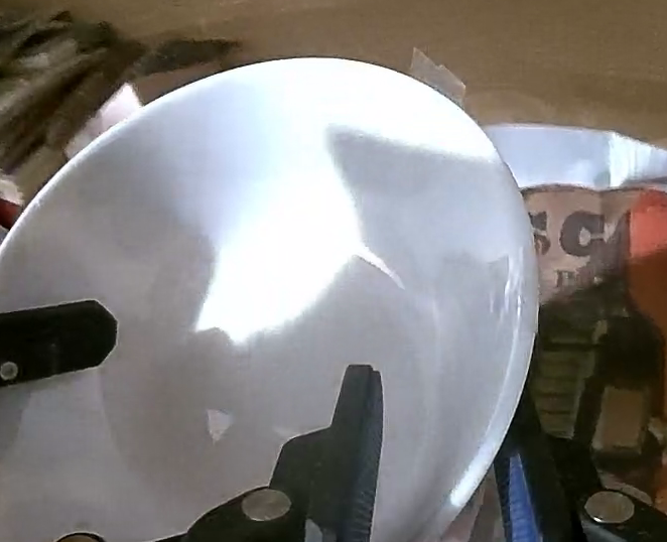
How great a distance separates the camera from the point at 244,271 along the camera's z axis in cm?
18.4

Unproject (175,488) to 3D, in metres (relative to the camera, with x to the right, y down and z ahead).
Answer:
(-0.044, 0.059, 0.162)

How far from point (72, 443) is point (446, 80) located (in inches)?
8.35

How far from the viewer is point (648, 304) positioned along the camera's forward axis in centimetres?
22.2

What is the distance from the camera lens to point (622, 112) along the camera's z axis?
0.794 ft

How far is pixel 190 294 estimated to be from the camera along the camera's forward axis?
18.6 centimetres

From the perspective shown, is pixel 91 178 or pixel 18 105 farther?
pixel 18 105

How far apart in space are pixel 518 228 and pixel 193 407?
107 millimetres

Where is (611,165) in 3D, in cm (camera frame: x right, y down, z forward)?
(11.9, -4.6, 25.1)

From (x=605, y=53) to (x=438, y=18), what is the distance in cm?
7.2

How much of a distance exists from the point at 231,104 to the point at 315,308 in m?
0.061

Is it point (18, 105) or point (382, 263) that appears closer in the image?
point (382, 263)

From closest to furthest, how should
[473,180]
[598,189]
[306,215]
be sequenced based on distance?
[473,180], [306,215], [598,189]

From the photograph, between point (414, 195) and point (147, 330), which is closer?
point (414, 195)

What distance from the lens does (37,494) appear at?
138 millimetres

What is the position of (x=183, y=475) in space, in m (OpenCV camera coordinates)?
(-0.042, 0.056, 0.164)

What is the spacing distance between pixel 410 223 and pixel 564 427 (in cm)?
9.5

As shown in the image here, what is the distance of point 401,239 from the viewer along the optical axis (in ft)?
0.532

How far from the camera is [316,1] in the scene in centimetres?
26.9

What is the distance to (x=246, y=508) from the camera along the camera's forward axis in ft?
0.270

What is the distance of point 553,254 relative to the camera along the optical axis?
262 mm

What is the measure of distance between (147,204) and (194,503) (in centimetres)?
8.5

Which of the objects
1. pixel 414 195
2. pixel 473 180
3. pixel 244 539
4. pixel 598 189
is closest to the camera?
pixel 244 539
